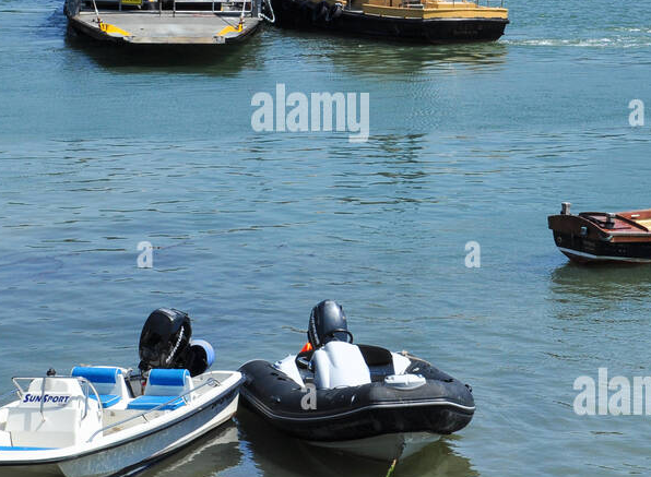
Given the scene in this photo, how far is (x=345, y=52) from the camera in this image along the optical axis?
50.8 metres

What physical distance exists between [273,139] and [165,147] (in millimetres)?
2932

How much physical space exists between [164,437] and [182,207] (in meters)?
12.3

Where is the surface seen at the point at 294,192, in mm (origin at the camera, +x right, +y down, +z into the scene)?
(-643, -949, 31033)

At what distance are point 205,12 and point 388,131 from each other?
13.2 m

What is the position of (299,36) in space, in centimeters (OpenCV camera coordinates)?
(-93, -733, 5426)

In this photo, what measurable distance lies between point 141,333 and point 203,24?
28.7 meters

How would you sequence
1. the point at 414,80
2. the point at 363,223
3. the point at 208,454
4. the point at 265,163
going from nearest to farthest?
the point at 208,454, the point at 363,223, the point at 265,163, the point at 414,80

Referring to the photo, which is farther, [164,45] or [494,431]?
[164,45]

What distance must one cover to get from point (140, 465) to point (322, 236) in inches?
420

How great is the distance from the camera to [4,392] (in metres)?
19.5

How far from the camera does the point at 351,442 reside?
58.3ft

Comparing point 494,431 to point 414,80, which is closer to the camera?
point 494,431

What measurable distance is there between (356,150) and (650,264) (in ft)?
37.0

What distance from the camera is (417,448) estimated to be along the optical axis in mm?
18300

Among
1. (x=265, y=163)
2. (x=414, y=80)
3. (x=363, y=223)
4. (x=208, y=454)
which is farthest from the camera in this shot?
(x=414, y=80)

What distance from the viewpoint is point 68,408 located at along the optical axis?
16.6 metres

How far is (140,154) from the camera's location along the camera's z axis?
34686 millimetres

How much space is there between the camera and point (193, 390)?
18207mm

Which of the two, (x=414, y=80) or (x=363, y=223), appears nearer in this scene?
(x=363, y=223)

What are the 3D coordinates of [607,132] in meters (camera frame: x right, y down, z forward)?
(7.14, -2.68, 38.02)

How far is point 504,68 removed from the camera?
48504 mm

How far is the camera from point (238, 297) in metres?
23.7
